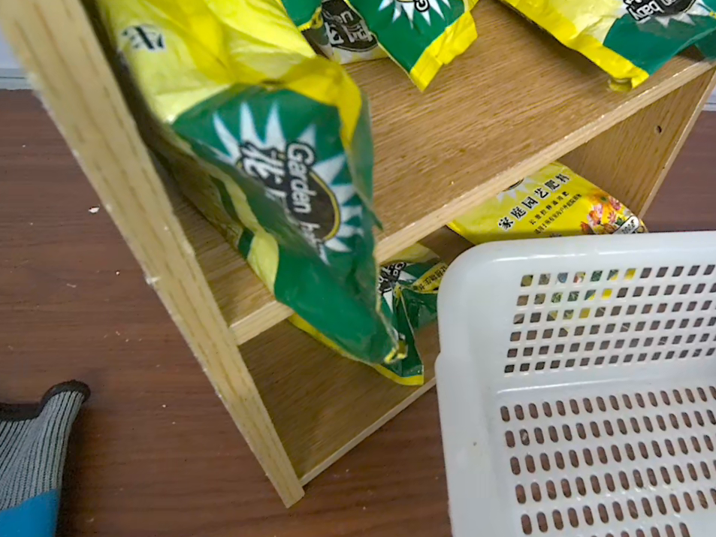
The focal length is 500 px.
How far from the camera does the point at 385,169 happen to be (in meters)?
0.198

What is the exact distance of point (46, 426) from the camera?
31.2 cm

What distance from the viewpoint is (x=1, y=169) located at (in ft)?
1.522

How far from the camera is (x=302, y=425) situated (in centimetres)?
31.7

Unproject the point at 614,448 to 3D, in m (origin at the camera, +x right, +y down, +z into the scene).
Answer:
(0.164, 0.109, 0.300)

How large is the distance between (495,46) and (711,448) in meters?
0.273

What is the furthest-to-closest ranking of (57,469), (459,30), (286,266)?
(57,469) → (459,30) → (286,266)

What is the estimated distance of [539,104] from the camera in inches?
8.47

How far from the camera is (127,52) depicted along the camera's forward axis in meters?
0.133

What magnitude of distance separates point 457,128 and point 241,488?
224 millimetres

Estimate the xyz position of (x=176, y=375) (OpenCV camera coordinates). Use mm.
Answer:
(-108, 62, 350)

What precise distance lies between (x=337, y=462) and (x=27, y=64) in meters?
0.257

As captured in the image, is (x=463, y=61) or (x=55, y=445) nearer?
(x=463, y=61)

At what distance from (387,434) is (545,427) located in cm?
10.0

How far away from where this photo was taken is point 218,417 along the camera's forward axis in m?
0.333

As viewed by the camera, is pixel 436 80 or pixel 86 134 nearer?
pixel 86 134

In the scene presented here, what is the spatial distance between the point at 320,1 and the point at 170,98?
11.6 centimetres

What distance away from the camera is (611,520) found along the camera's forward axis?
27.6 centimetres

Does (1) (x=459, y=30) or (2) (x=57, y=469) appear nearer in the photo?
(1) (x=459, y=30)

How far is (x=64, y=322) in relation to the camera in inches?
14.87

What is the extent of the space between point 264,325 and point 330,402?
0.535 feet

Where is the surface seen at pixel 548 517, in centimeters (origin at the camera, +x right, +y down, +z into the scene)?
(11.1, 13.6, 28.1)

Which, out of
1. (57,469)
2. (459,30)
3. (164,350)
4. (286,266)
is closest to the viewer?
(286,266)
